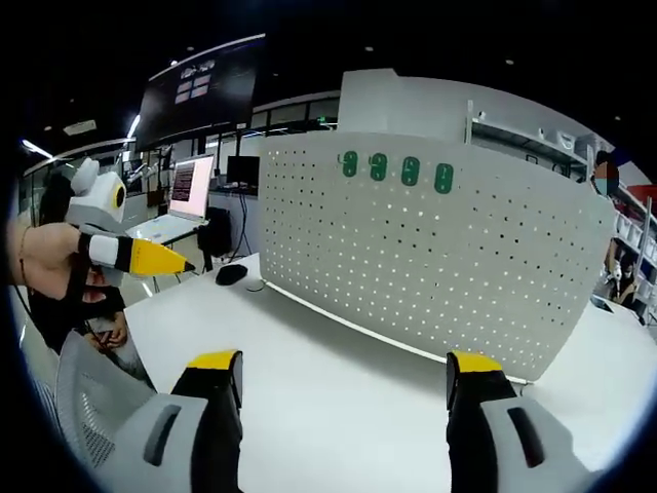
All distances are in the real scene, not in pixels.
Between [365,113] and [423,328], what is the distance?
9.730ft

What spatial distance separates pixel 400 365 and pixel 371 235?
239mm

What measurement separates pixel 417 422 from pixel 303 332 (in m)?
0.273

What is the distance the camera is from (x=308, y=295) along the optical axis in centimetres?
48.0

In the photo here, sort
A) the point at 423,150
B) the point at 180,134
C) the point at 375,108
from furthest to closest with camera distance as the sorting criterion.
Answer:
the point at 375,108, the point at 180,134, the point at 423,150

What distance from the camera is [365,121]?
2.550 m

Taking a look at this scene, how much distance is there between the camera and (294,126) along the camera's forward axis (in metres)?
3.688

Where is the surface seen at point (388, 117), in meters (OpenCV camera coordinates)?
(0.622, -1.781, 2.422)

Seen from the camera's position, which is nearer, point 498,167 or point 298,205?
point 498,167

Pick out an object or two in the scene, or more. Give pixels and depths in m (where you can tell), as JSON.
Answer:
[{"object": "lit monitor", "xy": [193, 185], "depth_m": 0.643}, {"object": "grey mesh chair", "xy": [92, 411]}]

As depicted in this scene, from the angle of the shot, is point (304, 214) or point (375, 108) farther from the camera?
point (375, 108)

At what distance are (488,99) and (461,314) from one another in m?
2.972

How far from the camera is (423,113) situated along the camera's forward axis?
7.267ft

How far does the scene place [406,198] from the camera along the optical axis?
1.021 ft

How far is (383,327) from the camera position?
1.304 ft

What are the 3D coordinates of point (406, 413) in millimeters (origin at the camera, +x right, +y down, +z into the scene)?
(97, 241, 249)

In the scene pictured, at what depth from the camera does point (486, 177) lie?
239mm

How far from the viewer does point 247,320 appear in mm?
413
